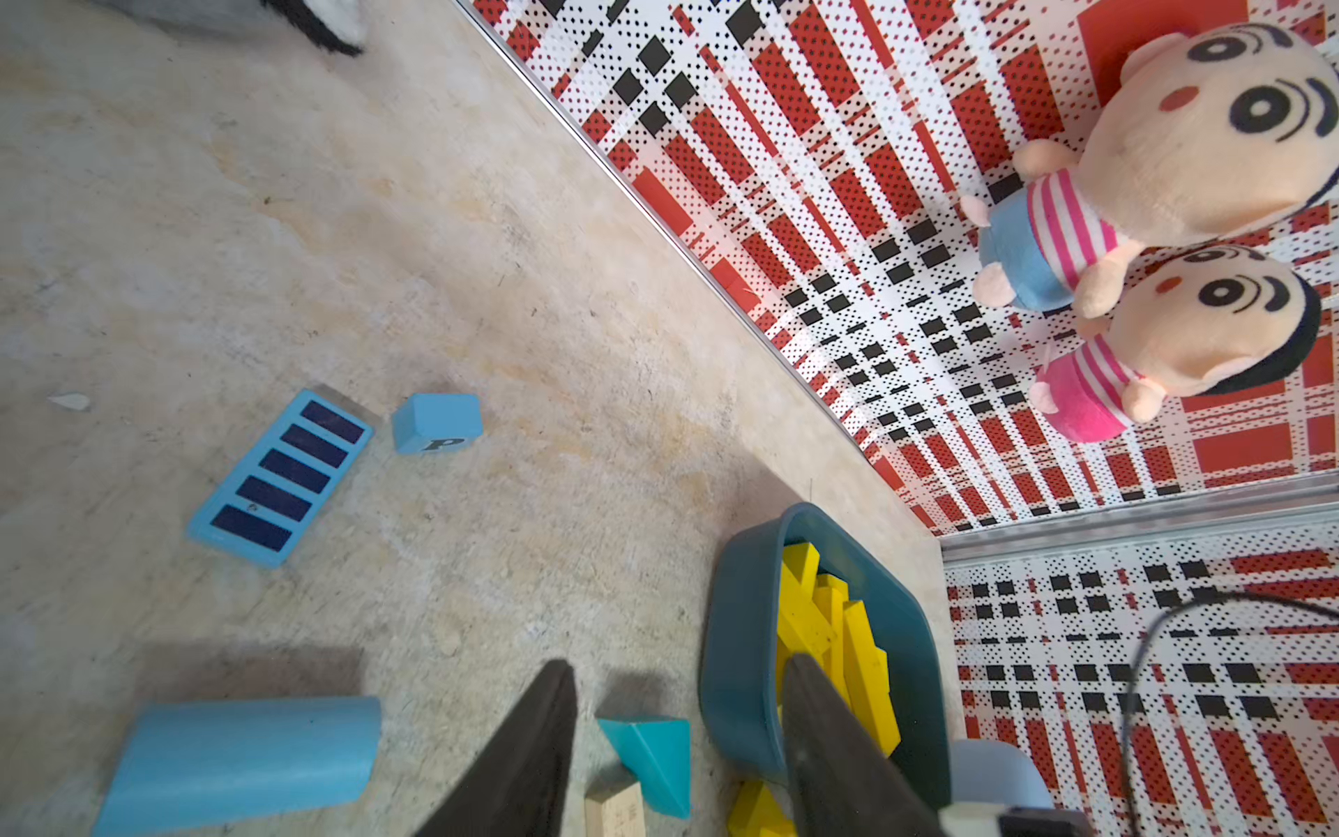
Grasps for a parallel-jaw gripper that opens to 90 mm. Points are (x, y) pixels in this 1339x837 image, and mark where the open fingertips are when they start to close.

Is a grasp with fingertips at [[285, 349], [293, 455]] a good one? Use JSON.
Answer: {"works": false, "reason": "misses"}

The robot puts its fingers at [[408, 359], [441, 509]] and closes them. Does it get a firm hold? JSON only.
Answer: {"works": true}

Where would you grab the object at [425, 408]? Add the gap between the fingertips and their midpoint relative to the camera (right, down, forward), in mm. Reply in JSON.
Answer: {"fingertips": [[424, 389], [436, 478]], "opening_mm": 41, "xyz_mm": [-116, 9, 221]}

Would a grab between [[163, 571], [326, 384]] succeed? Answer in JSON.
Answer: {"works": true}

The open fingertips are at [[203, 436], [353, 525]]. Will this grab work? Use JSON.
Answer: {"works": true}

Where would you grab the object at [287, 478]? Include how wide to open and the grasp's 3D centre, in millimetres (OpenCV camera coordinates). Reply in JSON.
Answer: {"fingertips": [[209, 442], [353, 513]], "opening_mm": 51, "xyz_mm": [-150, 24, 181]}

